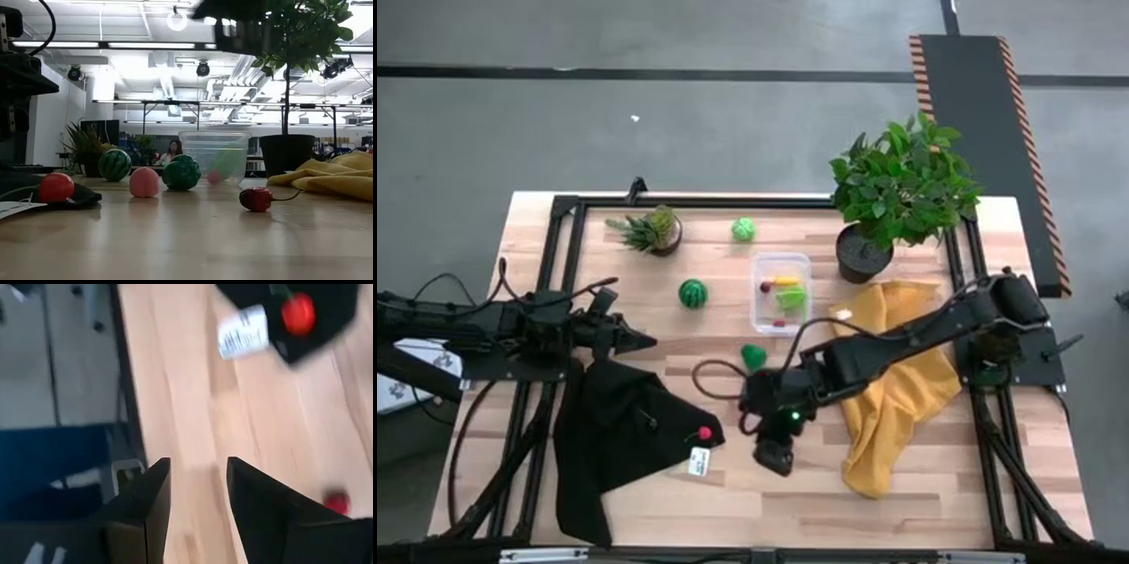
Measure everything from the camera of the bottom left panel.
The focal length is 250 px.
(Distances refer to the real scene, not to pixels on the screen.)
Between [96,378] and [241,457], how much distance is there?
1674 millimetres

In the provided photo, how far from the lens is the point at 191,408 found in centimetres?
28.3

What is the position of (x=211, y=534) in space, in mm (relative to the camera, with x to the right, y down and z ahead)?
(25, 115, 266)

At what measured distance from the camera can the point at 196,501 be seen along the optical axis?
0.277 m

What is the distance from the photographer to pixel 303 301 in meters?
0.205

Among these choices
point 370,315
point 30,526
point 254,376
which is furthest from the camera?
point 254,376

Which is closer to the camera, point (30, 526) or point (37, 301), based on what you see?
point (30, 526)

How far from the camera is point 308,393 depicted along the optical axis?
0.729 ft

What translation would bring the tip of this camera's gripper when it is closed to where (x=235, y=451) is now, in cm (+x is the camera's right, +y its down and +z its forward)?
(4.3, 0.8, 14.6)

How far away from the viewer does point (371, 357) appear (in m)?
0.199

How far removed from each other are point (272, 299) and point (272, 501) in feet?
0.723

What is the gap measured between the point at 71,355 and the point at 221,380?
1940mm

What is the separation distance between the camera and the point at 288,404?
0.755 feet

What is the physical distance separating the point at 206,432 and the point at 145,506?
210mm

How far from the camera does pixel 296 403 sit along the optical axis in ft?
0.744

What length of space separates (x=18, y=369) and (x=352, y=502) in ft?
9.332

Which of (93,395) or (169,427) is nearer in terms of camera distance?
(169,427)

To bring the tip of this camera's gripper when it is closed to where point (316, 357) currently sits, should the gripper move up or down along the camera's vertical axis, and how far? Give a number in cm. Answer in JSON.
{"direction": "up", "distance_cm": 7.5}

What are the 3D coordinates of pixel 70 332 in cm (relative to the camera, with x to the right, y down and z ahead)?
(-89.2, -71.1, 191.9)

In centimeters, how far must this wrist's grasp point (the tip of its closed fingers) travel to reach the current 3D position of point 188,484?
17.9

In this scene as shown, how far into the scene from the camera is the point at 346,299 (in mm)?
203

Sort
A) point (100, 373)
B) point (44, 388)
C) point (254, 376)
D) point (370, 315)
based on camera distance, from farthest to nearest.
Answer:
point (44, 388), point (100, 373), point (254, 376), point (370, 315)

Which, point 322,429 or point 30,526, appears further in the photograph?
point 322,429

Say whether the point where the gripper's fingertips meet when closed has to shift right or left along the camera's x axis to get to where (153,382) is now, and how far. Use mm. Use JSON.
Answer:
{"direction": "left", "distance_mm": 47}

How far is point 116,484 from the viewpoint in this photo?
0.269m

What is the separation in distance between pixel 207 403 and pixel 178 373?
5.2cm

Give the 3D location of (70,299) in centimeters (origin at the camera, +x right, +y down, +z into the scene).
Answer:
(-90.4, -96.9, 192.9)
